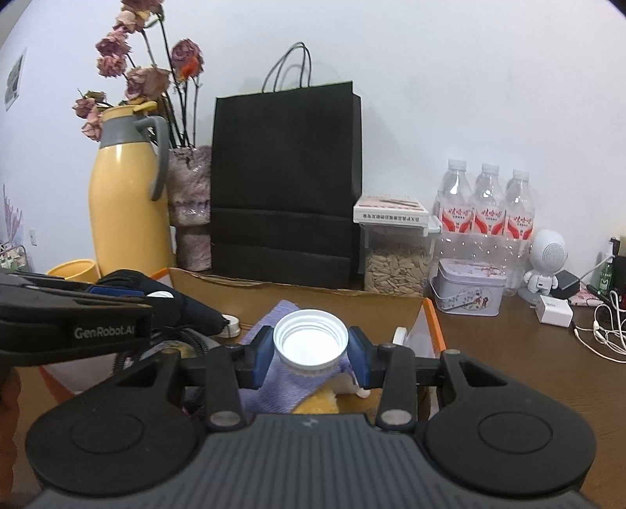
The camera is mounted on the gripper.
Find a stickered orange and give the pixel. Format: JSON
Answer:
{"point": null}
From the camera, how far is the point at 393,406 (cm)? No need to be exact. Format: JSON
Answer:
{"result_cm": 6}
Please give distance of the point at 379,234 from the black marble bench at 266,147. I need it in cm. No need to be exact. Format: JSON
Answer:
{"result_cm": null}
